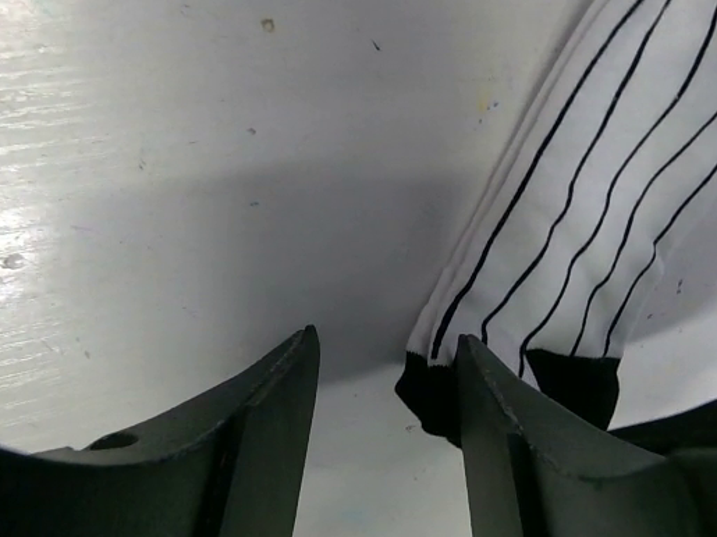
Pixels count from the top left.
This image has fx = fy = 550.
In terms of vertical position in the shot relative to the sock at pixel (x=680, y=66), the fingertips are further down.
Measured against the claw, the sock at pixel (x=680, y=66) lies right.
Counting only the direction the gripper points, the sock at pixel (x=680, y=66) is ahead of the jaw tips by 0.075 m.
